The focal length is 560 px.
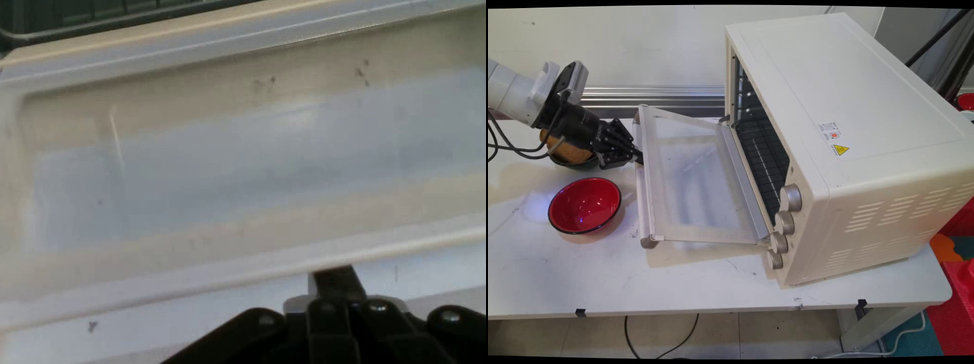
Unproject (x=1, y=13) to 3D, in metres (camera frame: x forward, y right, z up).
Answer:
(0.396, -0.169, 0.118)

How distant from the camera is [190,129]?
1.381 ft

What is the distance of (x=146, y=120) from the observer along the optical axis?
1.398ft

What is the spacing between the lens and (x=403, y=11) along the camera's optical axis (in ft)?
1.29

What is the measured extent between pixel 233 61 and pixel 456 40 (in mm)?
169

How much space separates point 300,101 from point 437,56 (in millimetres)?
108

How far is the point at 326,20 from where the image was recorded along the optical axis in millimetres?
392

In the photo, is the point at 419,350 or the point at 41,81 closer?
the point at 419,350

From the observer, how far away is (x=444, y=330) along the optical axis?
12.9cm

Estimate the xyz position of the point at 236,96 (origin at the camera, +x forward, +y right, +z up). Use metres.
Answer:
(0.430, -0.005, 0.065)

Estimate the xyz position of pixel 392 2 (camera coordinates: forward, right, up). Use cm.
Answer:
(39.4, 10.2, 12.3)

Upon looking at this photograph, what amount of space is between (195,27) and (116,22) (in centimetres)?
5.8

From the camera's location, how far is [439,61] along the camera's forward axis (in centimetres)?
42.9

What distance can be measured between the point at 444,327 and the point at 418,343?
0.02 m

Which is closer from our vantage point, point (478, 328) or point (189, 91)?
point (478, 328)

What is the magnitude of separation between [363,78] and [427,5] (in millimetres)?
65

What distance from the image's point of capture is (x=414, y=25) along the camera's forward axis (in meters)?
0.44

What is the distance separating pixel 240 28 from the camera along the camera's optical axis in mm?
392

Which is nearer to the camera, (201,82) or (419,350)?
(419,350)

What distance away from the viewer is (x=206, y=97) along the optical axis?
431mm

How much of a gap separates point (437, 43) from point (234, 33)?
0.16 metres
